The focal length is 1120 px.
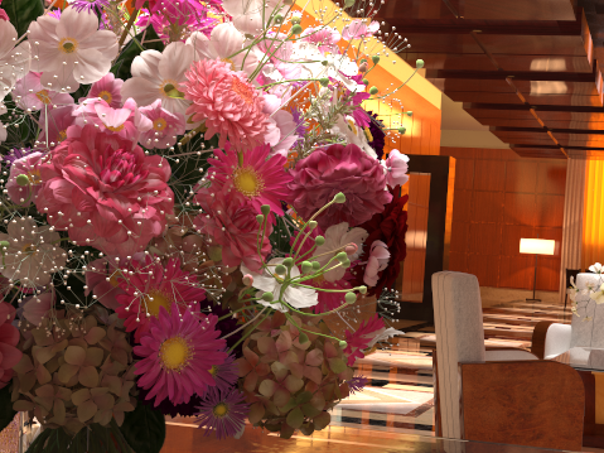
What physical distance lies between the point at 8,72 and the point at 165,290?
0.74 ft

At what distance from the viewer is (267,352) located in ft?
3.32

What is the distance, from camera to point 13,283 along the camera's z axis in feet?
3.16

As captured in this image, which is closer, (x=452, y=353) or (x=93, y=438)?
(x=93, y=438)

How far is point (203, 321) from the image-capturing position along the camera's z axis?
950 mm

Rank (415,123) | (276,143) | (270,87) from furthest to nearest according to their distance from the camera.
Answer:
(415,123) → (270,87) → (276,143)

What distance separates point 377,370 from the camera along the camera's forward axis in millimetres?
9593

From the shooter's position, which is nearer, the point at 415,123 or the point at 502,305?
the point at 415,123

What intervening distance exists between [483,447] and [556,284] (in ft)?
86.5

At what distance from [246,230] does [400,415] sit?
6.22 m

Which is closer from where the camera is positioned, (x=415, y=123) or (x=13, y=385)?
(x=13, y=385)

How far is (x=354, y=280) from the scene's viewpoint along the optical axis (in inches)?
43.2

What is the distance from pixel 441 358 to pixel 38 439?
432 cm

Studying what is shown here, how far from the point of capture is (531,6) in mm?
9910

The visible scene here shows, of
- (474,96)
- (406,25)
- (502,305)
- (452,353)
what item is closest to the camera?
(452,353)

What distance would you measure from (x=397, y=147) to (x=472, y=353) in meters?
13.6

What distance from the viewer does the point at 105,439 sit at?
3.66ft

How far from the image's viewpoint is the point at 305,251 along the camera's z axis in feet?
3.56

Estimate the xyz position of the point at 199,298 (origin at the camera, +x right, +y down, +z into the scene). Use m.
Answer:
(-0.09, 0.06, 1.00)

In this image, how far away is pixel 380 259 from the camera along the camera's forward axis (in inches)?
42.2

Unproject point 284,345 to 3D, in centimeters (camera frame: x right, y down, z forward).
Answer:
(-2, 11, 101)

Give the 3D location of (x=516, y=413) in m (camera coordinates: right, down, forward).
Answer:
(0.94, 0.82, 4.85)

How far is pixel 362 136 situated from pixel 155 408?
355 millimetres
